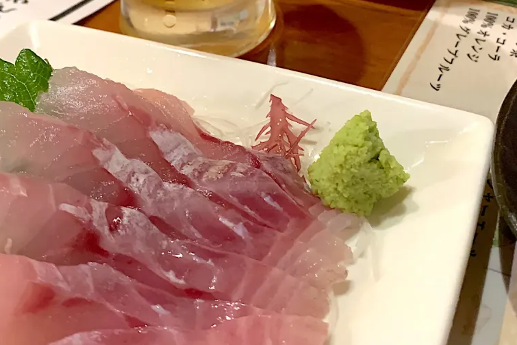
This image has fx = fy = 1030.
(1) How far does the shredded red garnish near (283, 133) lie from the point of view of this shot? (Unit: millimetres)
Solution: roughly 307 millimetres
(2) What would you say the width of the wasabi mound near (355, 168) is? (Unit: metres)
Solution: roughly 0.026 metres
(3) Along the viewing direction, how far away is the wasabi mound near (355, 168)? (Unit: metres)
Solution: roughly 0.279 metres
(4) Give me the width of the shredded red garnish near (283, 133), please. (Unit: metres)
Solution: roughly 0.020 metres
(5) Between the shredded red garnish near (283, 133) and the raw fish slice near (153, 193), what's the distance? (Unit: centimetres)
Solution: roughly 4.9 centimetres
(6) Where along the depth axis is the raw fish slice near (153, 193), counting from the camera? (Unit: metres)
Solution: roughly 0.277 metres
